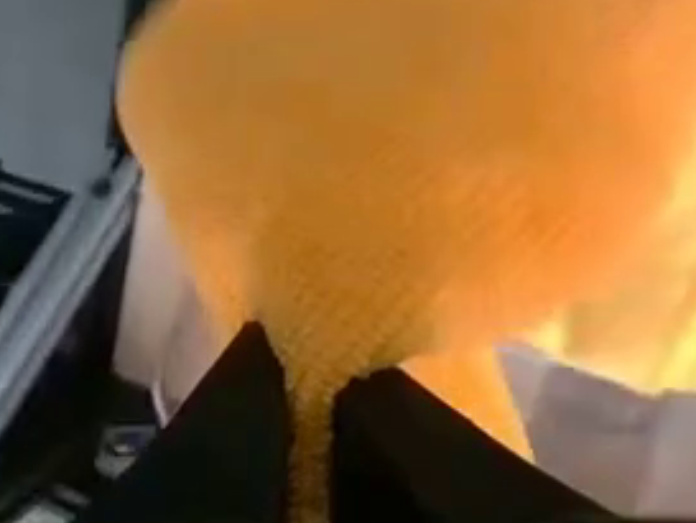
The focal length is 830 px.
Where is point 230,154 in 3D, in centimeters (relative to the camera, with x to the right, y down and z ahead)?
(-1.6, -1.5, 11.3)

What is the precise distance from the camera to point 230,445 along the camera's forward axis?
7.1 centimetres

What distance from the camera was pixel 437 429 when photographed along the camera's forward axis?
77mm

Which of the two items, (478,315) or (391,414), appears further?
(478,315)

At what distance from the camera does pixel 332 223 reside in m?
0.105

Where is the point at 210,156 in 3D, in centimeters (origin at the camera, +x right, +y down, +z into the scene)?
(-2.0, -1.5, 11.5)

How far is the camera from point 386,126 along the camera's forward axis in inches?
4.39

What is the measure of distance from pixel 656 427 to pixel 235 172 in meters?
0.260

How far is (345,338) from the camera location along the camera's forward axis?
0.100 meters

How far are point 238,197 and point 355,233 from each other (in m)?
0.017

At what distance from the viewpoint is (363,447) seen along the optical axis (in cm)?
7.6

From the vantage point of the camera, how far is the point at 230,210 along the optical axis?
110 millimetres

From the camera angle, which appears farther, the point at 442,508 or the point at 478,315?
the point at 478,315

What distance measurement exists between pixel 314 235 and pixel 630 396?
0.252 m

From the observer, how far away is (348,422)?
8.0 cm

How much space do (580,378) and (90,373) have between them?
0.218 metres

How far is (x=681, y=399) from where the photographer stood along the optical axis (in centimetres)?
32.2

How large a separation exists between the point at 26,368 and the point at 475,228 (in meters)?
0.265

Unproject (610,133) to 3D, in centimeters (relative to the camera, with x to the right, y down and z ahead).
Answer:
(3.6, -1.8, 12.1)
